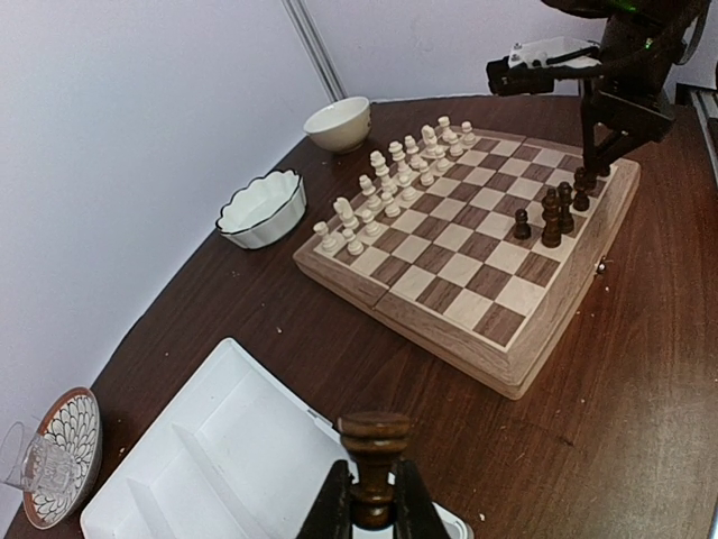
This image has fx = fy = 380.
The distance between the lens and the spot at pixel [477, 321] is 28 centimetres.
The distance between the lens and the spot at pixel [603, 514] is 17 centimetres.
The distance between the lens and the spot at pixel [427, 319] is 30 centimetres.
